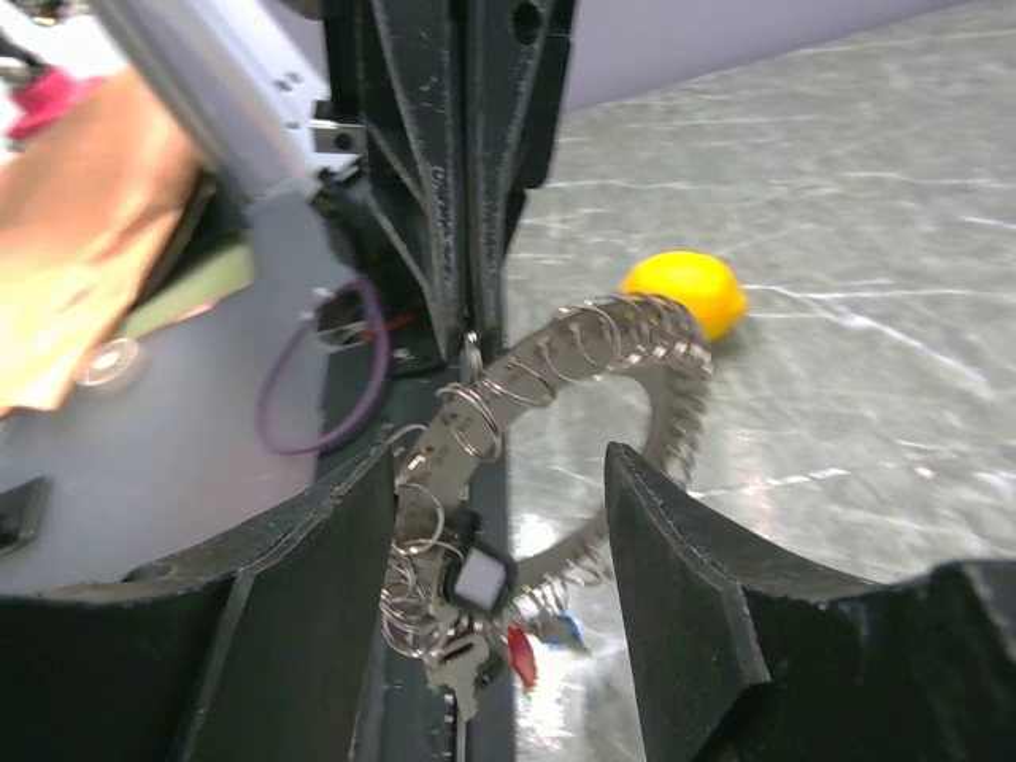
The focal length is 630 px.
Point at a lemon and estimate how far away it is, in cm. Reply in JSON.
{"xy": [692, 278], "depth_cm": 42.9}
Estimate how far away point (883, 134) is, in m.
0.55
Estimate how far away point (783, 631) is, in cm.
4.8
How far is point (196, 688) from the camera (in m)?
0.06
